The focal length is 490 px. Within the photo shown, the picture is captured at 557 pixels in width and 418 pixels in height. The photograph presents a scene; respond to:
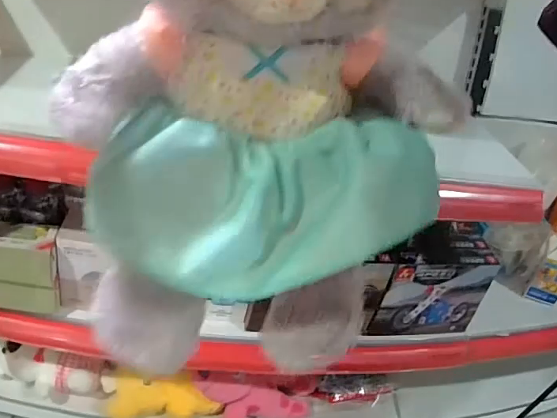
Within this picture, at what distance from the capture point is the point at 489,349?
844 mm

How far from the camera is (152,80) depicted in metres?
0.252

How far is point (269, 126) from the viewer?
0.248m

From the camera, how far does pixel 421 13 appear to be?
31.34 inches

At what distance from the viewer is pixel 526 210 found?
2.120 feet

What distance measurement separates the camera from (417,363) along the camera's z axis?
0.808 meters

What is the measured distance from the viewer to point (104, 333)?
263 millimetres

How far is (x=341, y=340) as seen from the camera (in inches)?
12.02

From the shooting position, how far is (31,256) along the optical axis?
600mm
